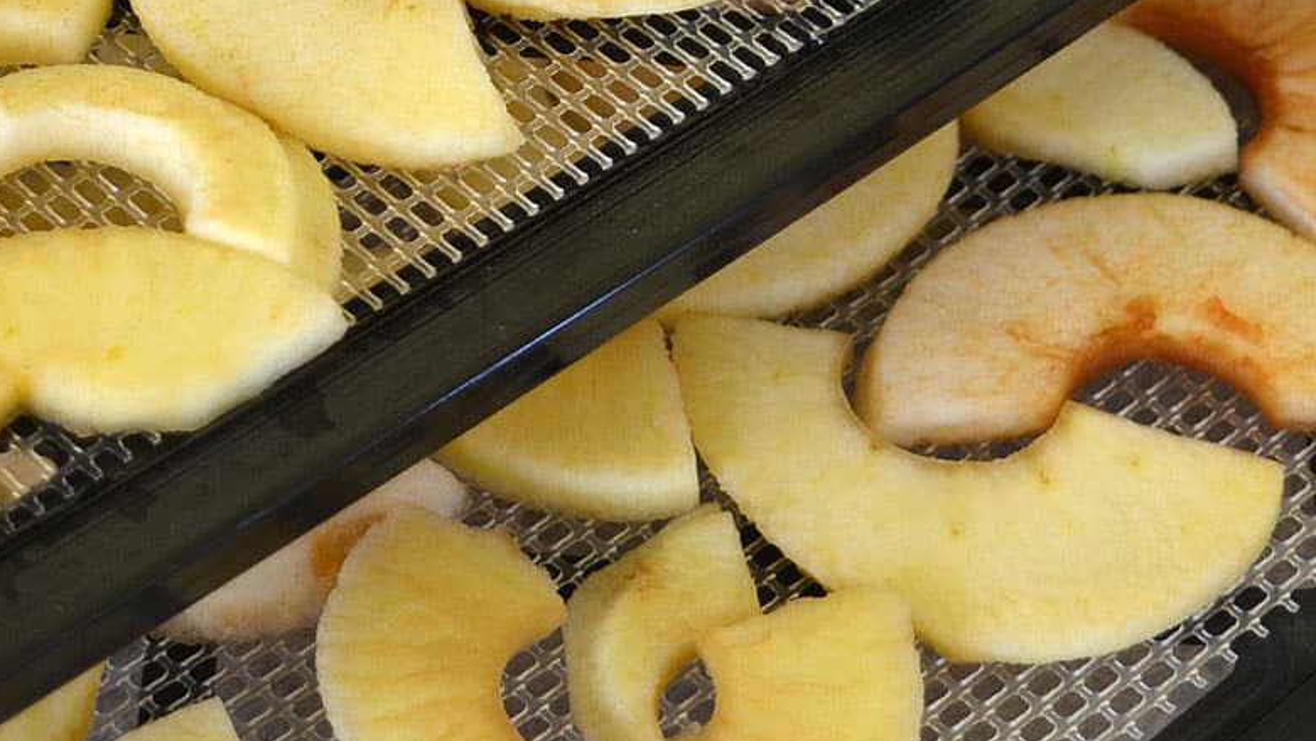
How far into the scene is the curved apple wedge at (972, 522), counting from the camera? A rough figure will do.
about 51 cm

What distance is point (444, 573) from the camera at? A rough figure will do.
about 50 cm

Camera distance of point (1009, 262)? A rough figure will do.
about 54 cm

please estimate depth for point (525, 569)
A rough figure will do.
about 50 cm

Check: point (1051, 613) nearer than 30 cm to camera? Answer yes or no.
no

